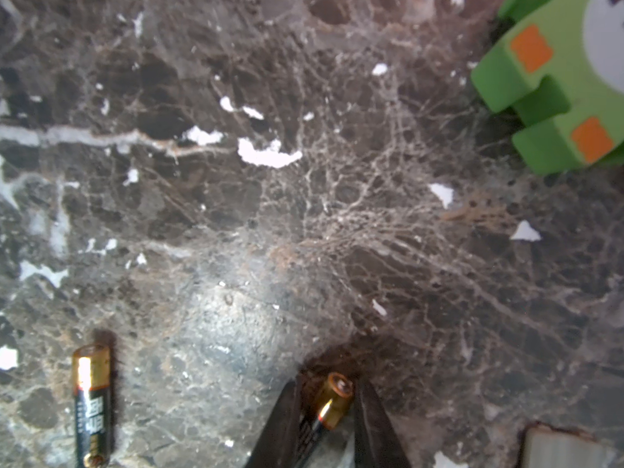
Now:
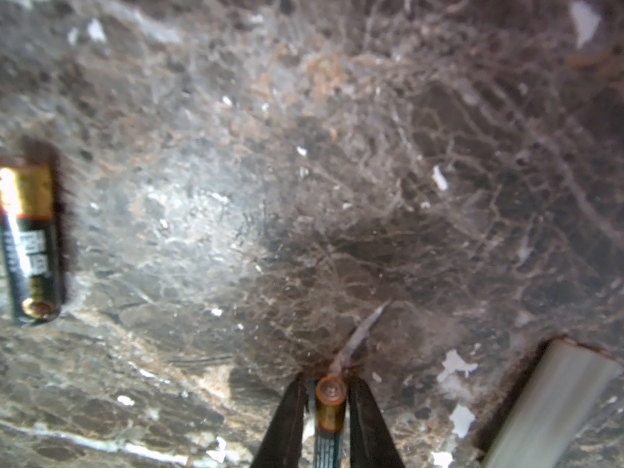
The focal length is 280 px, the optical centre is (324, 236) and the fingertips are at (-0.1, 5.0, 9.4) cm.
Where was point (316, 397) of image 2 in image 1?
out of view
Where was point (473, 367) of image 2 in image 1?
out of view
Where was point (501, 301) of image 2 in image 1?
[464, 398]
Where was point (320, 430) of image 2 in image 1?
out of view
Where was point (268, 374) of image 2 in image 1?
out of view
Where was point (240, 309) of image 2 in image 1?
[247, 438]
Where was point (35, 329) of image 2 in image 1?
out of view
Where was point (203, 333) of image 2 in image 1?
[220, 465]
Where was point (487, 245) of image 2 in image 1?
[434, 351]
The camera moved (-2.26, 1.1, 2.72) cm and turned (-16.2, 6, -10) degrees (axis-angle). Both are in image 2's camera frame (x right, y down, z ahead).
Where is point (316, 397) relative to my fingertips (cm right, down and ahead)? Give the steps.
Match in image 1: out of view, so can't triangulate
Depth by eye ~ 9.1 cm
Right of the camera ~ -0.3 cm
Down from the camera ~ 4.9 cm
From the fingertips = (right, down, depth) - fingertips = (-0.3, 4.9, 9.1) - (-0.1, 5.0, 9.4) = (-0.2, -0.1, -0.3) cm
Between the fingers? yes
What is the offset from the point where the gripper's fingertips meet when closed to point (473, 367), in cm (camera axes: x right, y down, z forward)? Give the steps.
Match in image 1: out of view, so can't triangulate
Depth by eye ~ 9.1 cm
Right of the camera ~ 4.9 cm
Down from the camera ~ 4.0 cm
From the fingertips = (right, down, depth) - fingertips = (4.9, 4.0, 9.1) - (-0.1, 5.0, 9.4) = (5.0, -1.0, -0.3) cm
Between the fingers? maybe
